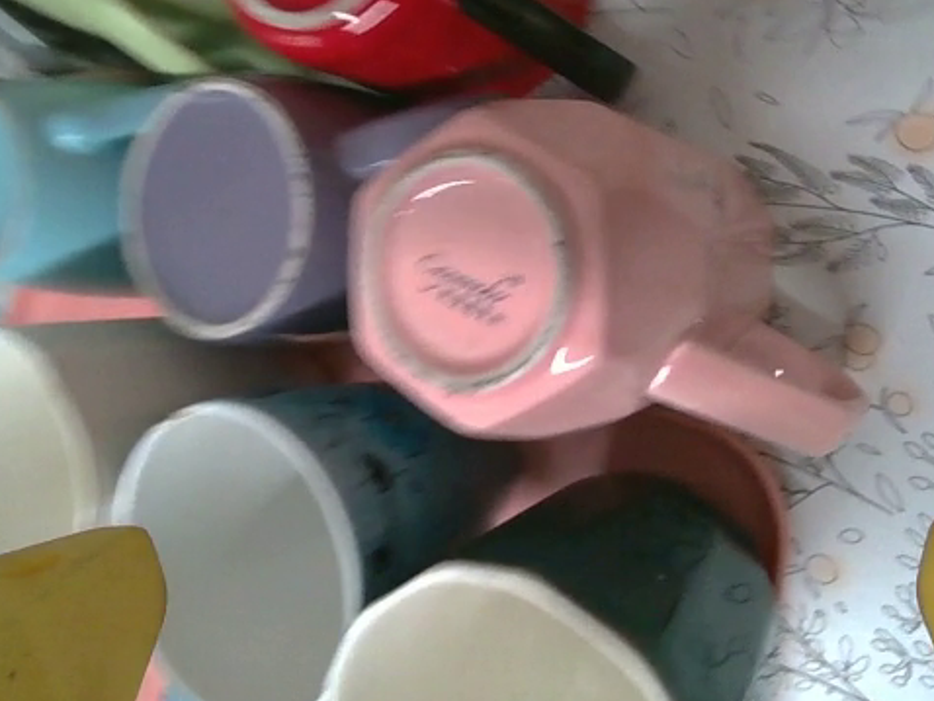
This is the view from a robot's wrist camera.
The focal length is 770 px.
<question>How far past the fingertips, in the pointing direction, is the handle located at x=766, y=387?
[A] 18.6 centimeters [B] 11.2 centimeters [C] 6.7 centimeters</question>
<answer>[C]</answer>
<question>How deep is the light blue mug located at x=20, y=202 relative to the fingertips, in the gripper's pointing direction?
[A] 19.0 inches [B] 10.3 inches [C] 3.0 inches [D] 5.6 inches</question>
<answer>[D]</answer>
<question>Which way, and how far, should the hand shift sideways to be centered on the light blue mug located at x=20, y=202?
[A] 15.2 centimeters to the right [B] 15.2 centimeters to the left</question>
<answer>[B]</answer>
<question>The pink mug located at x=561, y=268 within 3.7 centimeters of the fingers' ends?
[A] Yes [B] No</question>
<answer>[B]</answer>
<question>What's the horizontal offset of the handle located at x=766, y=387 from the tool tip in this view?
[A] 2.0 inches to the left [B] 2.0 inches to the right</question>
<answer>[B]</answer>
